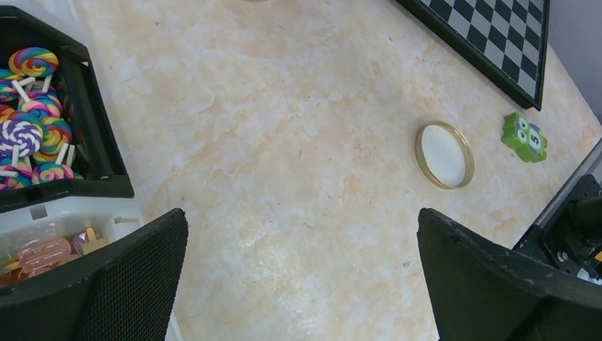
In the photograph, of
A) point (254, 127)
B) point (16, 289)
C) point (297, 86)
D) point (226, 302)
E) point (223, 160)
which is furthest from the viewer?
point (297, 86)

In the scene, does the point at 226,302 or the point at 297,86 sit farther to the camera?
the point at 297,86

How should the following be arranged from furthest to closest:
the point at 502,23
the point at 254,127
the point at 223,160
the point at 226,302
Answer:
the point at 502,23, the point at 254,127, the point at 223,160, the point at 226,302

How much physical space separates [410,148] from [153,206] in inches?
11.43

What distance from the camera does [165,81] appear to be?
0.345m

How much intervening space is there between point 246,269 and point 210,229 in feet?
0.144

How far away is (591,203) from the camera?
524 mm

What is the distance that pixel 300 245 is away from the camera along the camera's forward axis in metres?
0.356

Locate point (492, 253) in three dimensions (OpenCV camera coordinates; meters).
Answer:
(0.048, 0.021, 0.098)

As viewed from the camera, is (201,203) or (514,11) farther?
(514,11)

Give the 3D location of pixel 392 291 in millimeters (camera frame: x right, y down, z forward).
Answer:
(89, 118, 386)

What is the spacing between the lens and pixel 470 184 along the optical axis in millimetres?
488

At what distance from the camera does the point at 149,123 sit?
32.7cm

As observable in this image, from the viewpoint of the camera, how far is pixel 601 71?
28.54 inches

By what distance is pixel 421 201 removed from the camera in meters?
0.441

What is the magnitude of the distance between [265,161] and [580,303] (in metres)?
0.314

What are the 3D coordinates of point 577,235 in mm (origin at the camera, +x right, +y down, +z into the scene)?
(377, 88, 533)

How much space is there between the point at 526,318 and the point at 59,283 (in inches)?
3.66

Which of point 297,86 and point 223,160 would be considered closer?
point 223,160

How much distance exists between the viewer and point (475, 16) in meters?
0.576

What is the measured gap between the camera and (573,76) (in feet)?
2.496

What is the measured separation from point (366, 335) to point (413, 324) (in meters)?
0.058

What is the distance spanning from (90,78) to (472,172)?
1.386 ft
